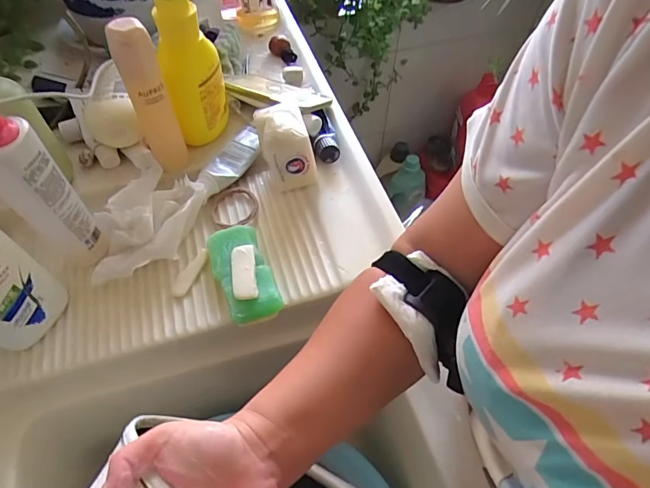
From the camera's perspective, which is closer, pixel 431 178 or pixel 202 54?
pixel 202 54

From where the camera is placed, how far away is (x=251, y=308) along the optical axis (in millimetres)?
401

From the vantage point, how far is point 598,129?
0.626 feet

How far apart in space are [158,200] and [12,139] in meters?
0.145

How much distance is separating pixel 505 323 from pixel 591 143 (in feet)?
0.303

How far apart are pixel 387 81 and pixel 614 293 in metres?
1.315

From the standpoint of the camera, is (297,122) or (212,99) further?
(212,99)

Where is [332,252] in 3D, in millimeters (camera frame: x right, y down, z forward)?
(7, 10, 462)

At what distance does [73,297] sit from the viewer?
17.36 inches

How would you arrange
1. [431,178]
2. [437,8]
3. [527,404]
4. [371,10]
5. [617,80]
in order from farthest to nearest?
[431,178]
[437,8]
[371,10]
[527,404]
[617,80]

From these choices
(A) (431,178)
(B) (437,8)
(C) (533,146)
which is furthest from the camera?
(A) (431,178)

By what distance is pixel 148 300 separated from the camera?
42.2 centimetres

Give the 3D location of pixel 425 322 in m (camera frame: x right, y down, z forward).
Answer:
(0.071, 0.056, 0.307)

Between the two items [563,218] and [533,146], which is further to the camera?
[533,146]

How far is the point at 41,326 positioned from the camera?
0.401 m

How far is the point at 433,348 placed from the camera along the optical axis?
30.9 cm

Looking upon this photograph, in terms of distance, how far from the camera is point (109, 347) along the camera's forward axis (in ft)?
1.322

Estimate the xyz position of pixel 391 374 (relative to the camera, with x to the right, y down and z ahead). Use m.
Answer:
(0.047, 0.093, 0.307)

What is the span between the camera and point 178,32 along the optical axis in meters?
0.445

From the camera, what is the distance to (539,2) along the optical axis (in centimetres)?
117.6

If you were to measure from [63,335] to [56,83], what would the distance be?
388 millimetres

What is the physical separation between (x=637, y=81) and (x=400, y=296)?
0.184 m

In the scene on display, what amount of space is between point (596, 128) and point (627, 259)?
59 mm
